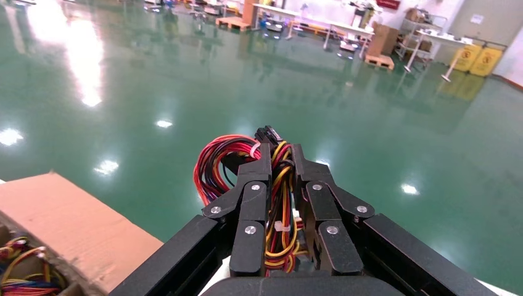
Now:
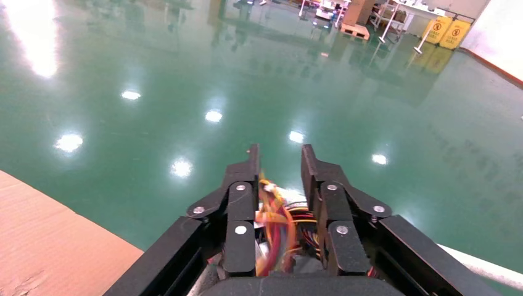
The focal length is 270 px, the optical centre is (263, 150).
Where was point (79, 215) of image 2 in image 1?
[134, 225]
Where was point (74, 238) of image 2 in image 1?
[131, 242]
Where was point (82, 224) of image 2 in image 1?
[137, 232]
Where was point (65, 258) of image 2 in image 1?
[126, 255]
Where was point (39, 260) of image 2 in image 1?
[109, 255]
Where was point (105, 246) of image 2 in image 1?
[153, 250]
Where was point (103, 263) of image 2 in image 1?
hidden
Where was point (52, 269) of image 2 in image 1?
[117, 263]
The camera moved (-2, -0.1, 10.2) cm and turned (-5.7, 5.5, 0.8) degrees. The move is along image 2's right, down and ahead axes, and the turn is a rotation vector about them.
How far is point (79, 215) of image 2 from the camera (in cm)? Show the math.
Same point in image 1: (134, 225)
Lens distortion: small
Without the rotation = (134, 225) rotated by (5.7, -5.5, -0.8) degrees = (105, 202)
Disparity in x = 105 - 79 = 26 px
Pixels from centre = 105 - 263 = -158 px
Depth = (focal length × move right - pixels from centre × move ahead) / disparity = (270 × (-2) - (-158) × 10.2) / 26 = (-540 - (-1611.6)) / 26 = 1071.6 / 26 = 41.2 cm
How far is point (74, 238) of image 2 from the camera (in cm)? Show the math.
Same point in image 1: (131, 242)
Lens distortion: small
Without the rotation = (131, 242) rotated by (5.7, -5.5, -0.8) degrees = (103, 219)
Disparity in x = 103 - 74 = 29 px
Pixels from centre = 103 - 263 = -160 px
Depth = (focal length × move right - pixels from centre × move ahead) / disparity = (270 × (-2) - (-160) × 10.2) / 29 = (-540 - (-1632)) / 29 = 1092 / 29 = 37.7 cm
